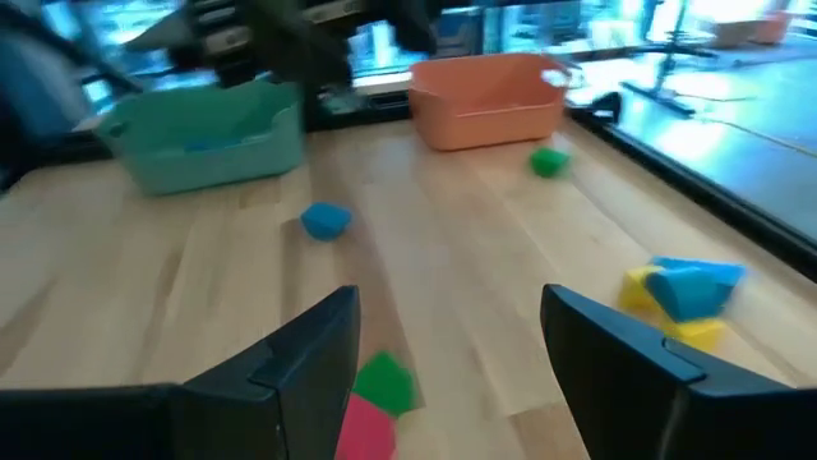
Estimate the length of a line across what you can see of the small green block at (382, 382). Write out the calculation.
Real span ≈ 3.8 cm
Edges: (363, 365), (413, 408)
Span in pixels = √((413 - 363)² + (408 - 365)²) = 66 px
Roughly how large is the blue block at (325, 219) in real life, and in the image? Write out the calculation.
Real span ≈ 3.8 cm
Edges: (310, 235), (339, 206)
Span in pixels = √((339 - 310)² + (235 - 206)²) = 41 px
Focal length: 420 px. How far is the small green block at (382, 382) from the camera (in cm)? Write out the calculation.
Depth = focal length · real span / span in pixels = 420 · 3.8 / 66 = 24.2 cm
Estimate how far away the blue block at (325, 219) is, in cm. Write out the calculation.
Depth = focal length · real span / span in pixels = 420 · 3.8 / 41 = 38.9 cm
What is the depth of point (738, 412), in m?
0.05
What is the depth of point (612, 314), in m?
0.09
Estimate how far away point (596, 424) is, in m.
0.08
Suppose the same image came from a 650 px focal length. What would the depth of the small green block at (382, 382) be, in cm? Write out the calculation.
Depth = focal length · real span / span in pixels = 650 · 3.8 / 66 = 37.4 cm
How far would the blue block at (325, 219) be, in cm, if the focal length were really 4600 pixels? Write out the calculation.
Depth = focal length · real span / span in pixels = 4600 · 3.8 / 41 = 426.3 cm
